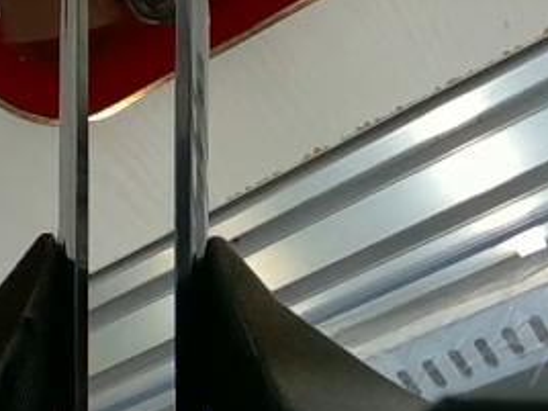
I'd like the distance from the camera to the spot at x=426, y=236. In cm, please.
30 centimetres.
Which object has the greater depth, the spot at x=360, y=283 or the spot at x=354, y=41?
The spot at x=360, y=283.
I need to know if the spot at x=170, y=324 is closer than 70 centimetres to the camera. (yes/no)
Yes.
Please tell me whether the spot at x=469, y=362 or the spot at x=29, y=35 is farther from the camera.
The spot at x=469, y=362.
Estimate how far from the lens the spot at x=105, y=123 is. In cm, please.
27 centimetres.
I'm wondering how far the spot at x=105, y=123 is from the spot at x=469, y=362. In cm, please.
18 centimetres.
